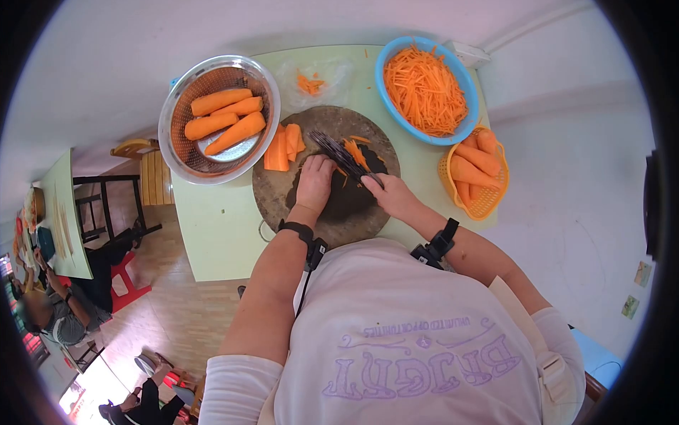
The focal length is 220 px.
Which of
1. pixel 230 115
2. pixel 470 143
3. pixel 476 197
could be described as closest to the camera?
pixel 230 115

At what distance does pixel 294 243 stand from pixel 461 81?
58.4 cm

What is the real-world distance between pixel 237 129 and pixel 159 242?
1263mm

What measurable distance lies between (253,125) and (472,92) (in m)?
0.57

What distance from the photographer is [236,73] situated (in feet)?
1.30

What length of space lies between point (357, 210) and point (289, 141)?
0.719 ft

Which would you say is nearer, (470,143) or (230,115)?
(230,115)

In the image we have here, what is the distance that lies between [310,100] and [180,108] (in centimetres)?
32.5

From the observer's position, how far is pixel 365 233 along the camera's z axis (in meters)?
0.51

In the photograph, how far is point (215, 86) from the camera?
41.9 cm

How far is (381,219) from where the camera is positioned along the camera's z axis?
0.52 m

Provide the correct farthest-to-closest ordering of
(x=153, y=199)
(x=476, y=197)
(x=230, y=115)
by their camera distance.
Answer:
1. (x=153, y=199)
2. (x=476, y=197)
3. (x=230, y=115)

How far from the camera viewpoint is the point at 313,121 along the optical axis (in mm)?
459

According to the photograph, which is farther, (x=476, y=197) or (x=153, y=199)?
(x=153, y=199)

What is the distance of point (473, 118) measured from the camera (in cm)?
45.2

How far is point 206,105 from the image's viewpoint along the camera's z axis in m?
0.41

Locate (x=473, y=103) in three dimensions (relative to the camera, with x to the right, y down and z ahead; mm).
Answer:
(365, -284, 450)

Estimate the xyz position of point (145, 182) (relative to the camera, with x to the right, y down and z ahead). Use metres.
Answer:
(-1.022, -0.148, 0.804)

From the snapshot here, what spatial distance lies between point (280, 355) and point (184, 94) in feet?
1.84

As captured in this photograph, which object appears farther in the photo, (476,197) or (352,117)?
(476,197)

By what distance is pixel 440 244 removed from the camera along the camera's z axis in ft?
1.14

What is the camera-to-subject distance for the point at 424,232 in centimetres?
37.0

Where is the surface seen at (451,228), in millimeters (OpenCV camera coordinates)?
(196, 29, 345)
